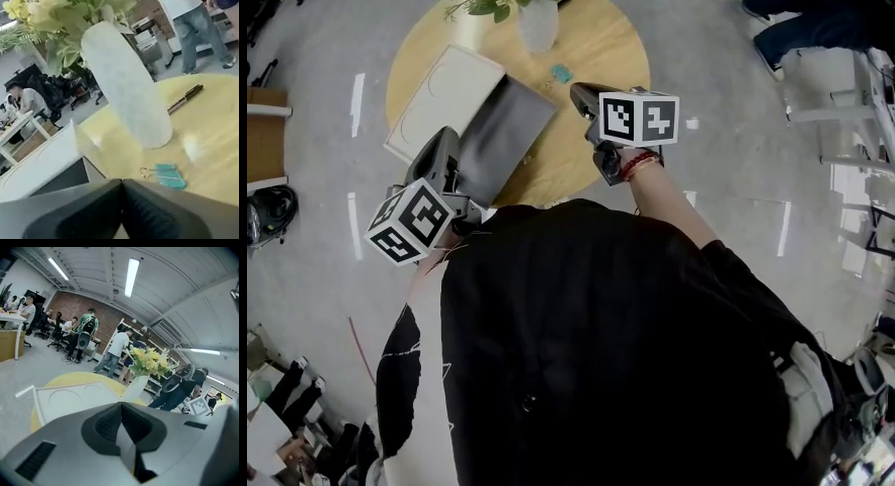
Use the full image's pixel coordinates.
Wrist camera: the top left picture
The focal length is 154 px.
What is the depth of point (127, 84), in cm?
19.4
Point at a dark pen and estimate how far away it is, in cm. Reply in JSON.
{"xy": [186, 97], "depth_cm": 30.5}
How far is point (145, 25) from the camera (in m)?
2.550
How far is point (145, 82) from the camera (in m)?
0.201
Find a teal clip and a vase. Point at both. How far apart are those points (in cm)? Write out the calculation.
Teal clip: at (169, 174), depth ≈ 18.7 cm
Vase: at (126, 91), depth ≈ 19.8 cm
Gap across the image ≈ 12.1 cm
Depth gap = 19.8 - 18.7 = 1.1 cm
Distance = √(gap across the image² + depth gap²) = √(12.1² + 1.1²) = 12.1 cm
